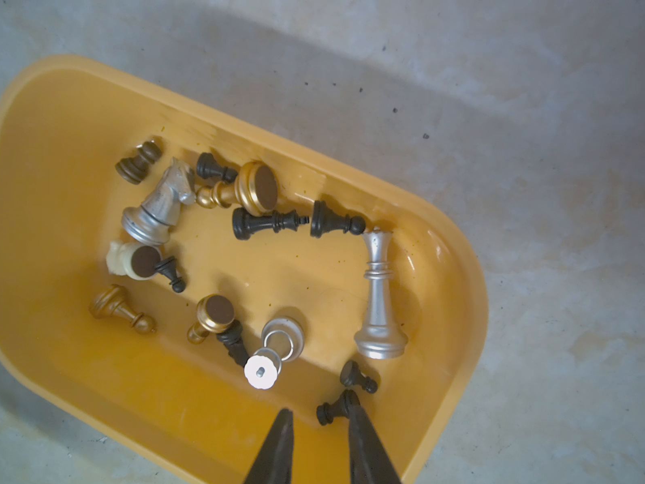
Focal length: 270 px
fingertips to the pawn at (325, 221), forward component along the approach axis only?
91mm or so.
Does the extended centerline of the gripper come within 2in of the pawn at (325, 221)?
yep
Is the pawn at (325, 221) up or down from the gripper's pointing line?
Move the gripper up.
